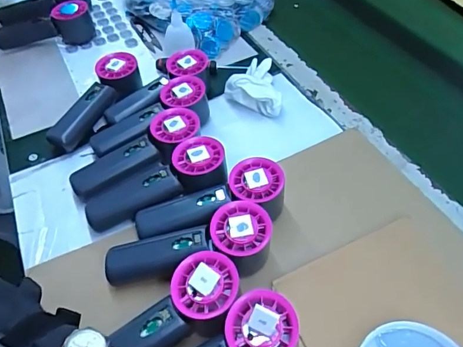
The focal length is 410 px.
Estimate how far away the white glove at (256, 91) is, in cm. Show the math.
Endpoints: (268, 57), (268, 117)
Physical span ≈ 8.5 cm
Apparent span = 117 − 57 = 60 px
Depth = focal length × physical span / apparent span = 410 × 8.5 / 60 = 58.1 cm
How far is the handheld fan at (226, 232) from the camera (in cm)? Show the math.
Endpoints: (109, 249), (271, 237)
Physical span ≈ 15.6 cm
Apparent span = √((271 − 109)² + (249 − 237)²) = 162 px
Depth = focal length × physical span / apparent span = 410 × 15.6 / 162 = 39.5 cm
